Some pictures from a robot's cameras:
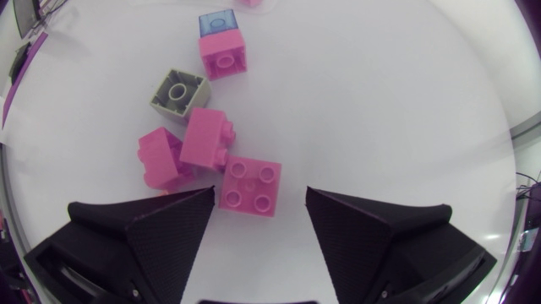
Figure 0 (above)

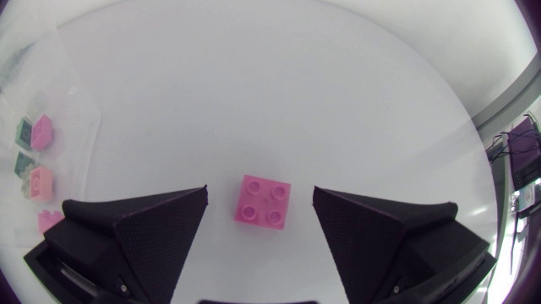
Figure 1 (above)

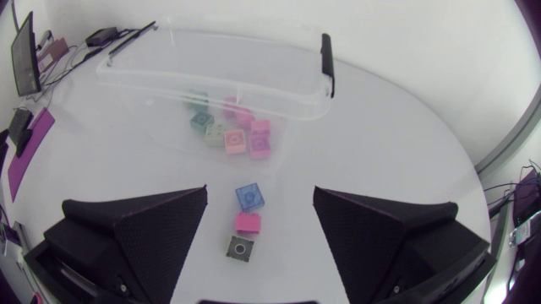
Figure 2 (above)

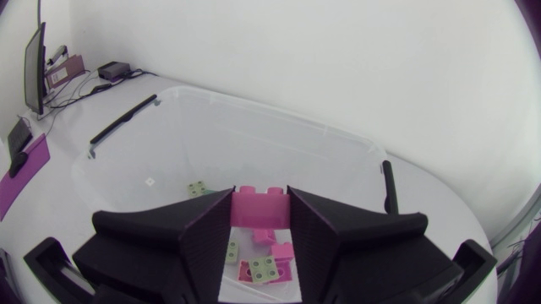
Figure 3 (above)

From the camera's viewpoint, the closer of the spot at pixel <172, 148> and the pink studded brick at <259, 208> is the pink studded brick at <259, 208>.
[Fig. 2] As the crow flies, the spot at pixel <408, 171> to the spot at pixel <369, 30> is 389 mm.
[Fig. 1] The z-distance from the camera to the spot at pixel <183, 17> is 221 mm.
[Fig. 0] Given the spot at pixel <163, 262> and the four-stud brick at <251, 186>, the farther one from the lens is the four-stud brick at <251, 186>.
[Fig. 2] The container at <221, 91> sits 146 mm from the camera.
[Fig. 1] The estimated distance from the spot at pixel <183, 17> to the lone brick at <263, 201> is 269 mm.
